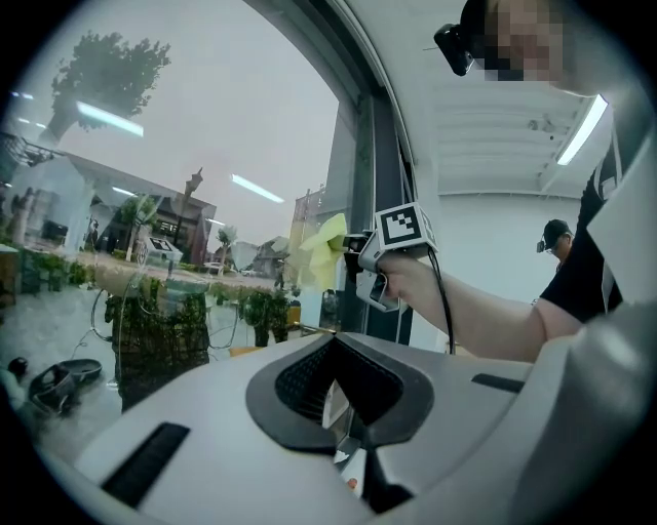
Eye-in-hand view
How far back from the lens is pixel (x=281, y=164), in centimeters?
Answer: 47.8 cm
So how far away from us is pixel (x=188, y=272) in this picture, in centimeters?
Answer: 29.6 cm
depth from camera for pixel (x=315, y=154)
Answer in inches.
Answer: 23.4 in
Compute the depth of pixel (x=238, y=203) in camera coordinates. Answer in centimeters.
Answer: 38.3 cm
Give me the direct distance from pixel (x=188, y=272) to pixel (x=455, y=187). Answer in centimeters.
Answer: 302.9 cm
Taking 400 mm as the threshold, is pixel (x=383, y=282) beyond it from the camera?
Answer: no
